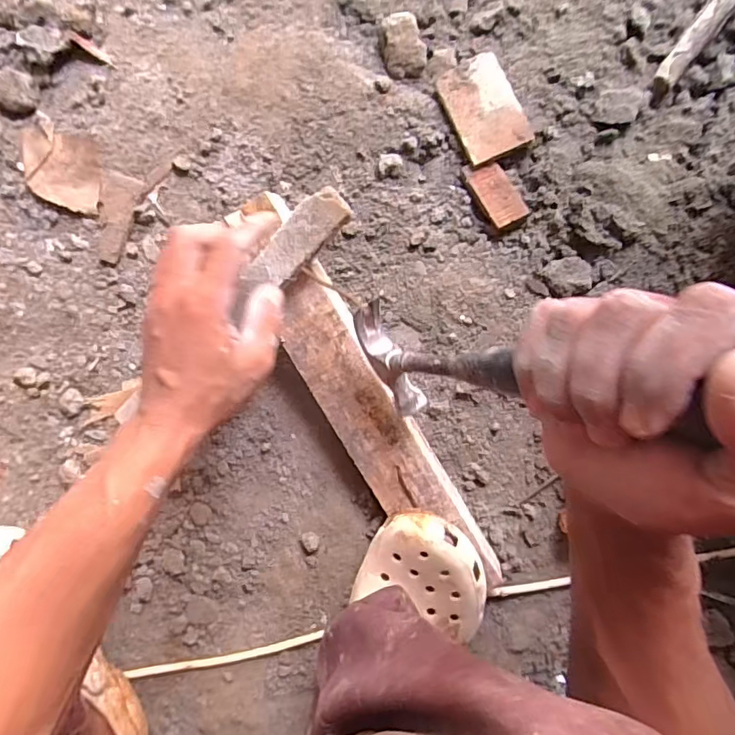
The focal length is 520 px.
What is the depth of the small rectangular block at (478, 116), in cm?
48.6
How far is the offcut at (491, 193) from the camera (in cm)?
47.9
